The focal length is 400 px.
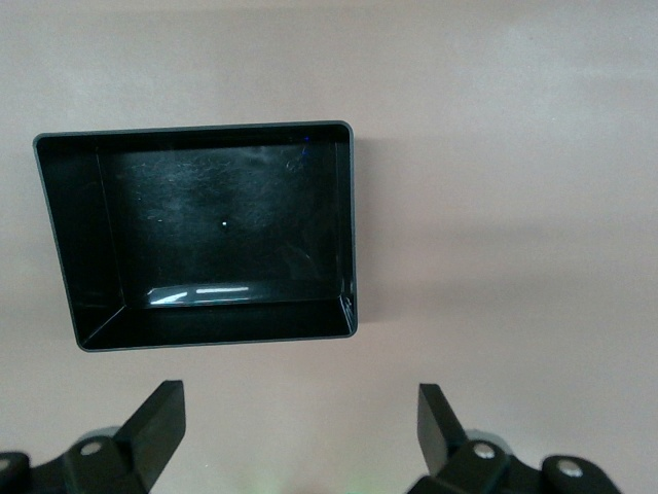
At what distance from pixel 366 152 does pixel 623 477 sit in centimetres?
67.8

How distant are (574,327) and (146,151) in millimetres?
644

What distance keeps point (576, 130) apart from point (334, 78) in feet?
1.057

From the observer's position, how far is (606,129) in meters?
0.517

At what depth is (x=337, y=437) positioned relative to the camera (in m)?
0.612

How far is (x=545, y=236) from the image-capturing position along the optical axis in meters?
0.548

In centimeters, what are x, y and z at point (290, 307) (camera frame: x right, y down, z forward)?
(-5.6, 8.0, 54.4)

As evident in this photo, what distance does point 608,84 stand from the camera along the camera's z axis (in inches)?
19.85

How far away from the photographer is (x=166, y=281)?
1.781 feet

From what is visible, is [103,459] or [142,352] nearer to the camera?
[103,459]

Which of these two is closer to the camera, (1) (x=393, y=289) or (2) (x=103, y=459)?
(2) (x=103, y=459)

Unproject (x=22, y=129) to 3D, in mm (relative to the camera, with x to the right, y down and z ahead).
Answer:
(-384, -148, 489)

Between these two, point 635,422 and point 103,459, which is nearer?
point 103,459

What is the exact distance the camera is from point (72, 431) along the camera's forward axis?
0.590 meters

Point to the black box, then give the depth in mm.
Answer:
(205, 237), 530 mm

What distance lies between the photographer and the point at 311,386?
58.9cm

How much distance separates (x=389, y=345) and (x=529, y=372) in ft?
0.730

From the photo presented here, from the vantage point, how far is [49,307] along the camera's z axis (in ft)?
1.787
